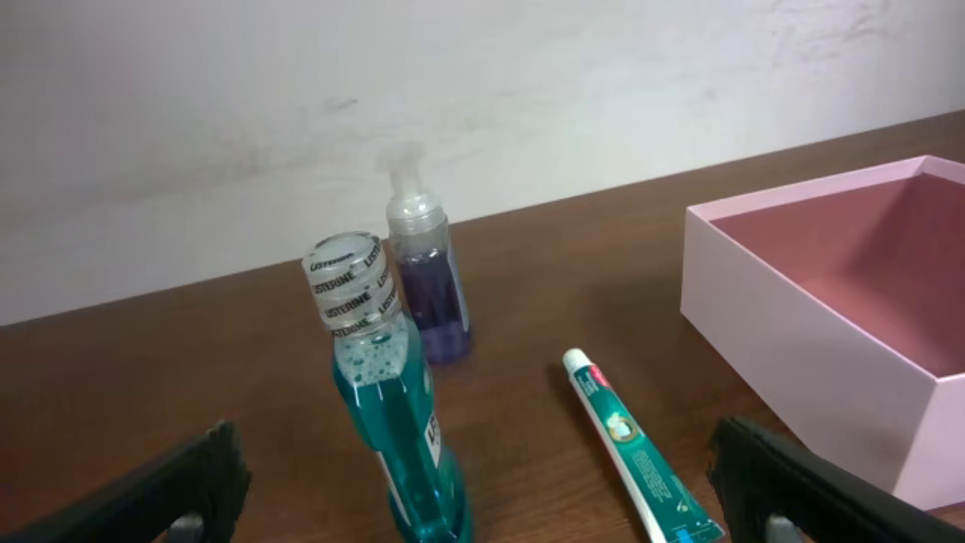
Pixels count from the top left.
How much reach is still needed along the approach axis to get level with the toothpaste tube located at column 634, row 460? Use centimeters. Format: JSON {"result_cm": 12.4}
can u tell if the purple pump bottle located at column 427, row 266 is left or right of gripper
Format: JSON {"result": "left"}
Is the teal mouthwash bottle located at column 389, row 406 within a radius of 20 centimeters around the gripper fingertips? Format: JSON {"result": true}
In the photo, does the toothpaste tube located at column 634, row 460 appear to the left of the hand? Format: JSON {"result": false}
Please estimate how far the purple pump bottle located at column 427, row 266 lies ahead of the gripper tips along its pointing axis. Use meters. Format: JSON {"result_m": 0.249}
